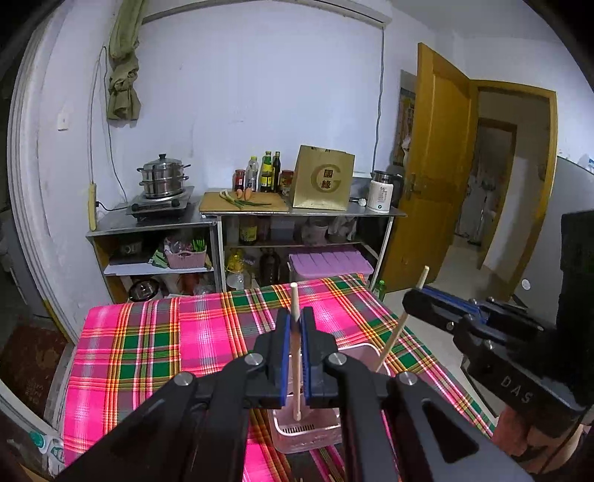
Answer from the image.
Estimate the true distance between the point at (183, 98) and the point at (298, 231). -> Approximately 1.20 meters.
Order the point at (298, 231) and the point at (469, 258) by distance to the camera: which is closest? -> The point at (298, 231).
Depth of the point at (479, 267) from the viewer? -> Approximately 2.39 meters.
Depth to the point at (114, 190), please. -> Approximately 1.06 meters.
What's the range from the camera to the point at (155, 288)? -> Approximately 1.20 meters.
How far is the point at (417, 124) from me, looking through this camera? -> Approximately 1.12 meters.
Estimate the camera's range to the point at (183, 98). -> Approximately 1.04 meters.
